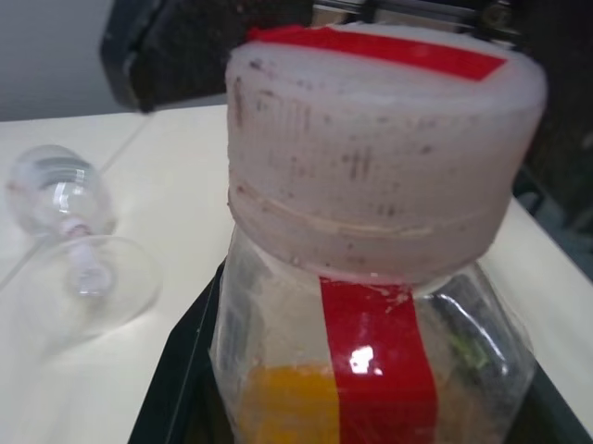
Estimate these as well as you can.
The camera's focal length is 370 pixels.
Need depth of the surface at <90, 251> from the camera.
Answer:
22.8 cm
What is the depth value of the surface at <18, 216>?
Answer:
27.3 cm
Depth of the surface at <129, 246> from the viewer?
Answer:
28.8 cm
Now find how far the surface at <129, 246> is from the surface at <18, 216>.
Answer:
8.2 cm
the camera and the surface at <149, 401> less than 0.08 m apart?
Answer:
Yep
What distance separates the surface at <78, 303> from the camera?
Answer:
24.5 cm
